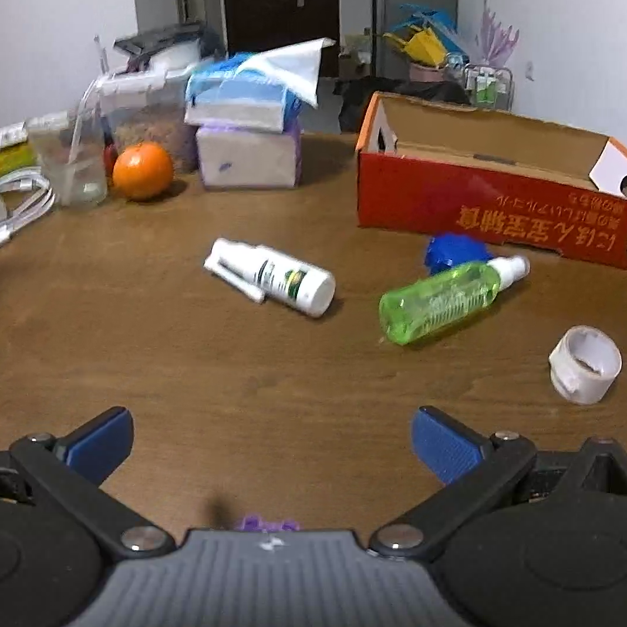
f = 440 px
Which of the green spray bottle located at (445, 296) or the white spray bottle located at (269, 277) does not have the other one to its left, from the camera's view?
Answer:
the white spray bottle
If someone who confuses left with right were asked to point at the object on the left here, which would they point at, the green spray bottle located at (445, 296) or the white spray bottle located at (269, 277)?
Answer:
the green spray bottle
